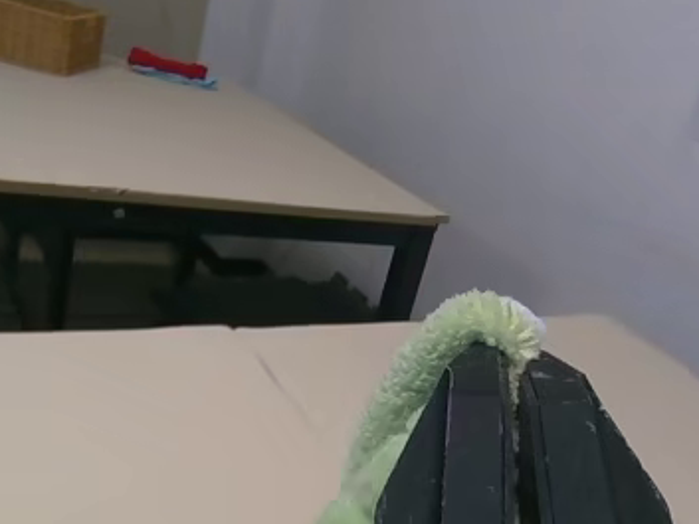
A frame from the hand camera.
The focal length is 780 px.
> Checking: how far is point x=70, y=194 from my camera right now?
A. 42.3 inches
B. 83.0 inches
A
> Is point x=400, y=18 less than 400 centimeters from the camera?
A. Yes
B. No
A
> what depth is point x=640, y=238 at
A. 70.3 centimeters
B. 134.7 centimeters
B
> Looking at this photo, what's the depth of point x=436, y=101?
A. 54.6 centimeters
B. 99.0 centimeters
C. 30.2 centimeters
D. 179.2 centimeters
D
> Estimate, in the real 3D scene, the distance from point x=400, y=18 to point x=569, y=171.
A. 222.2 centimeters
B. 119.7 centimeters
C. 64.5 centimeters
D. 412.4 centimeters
C
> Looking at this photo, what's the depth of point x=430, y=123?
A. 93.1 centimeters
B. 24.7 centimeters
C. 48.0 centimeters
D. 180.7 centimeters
D
